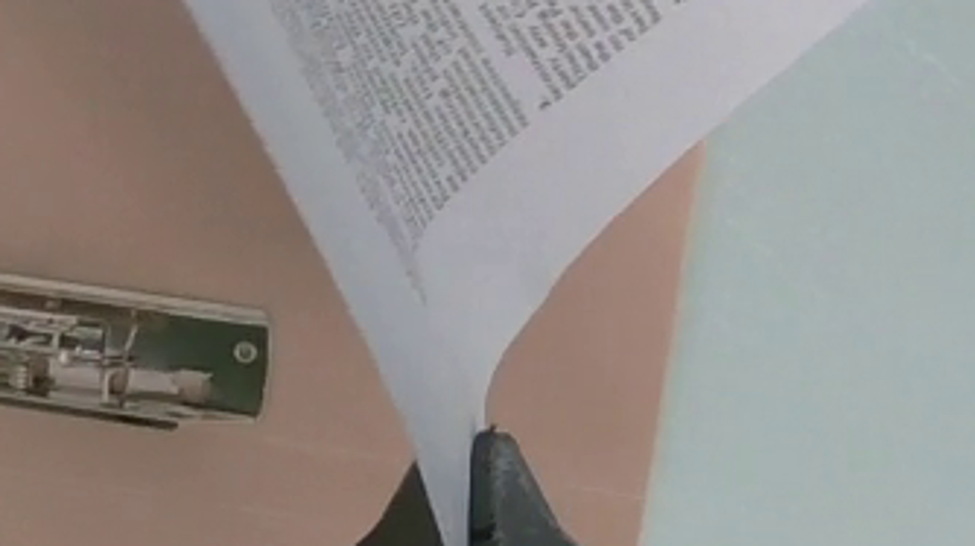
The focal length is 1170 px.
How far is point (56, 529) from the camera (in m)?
0.317
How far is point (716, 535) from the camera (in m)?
0.304
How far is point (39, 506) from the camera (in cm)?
31.6
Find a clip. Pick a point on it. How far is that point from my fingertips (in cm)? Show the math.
Where the fingertips would meet: at (455, 454), depth ≈ 14.9 cm
Clip: at (48, 345), depth ≈ 30.7 cm
Ahead = object depth − fingertip depth = 30.7 − 14.9 = 15.8 cm
Right of the fingertips ≈ -11.0 cm
Down from the fingertips ≈ -1.0 cm
Total distance = √(ahead² + right² + down²) = √(15.8² + (-11.0)² + (-1.0)²) = 19.3 cm
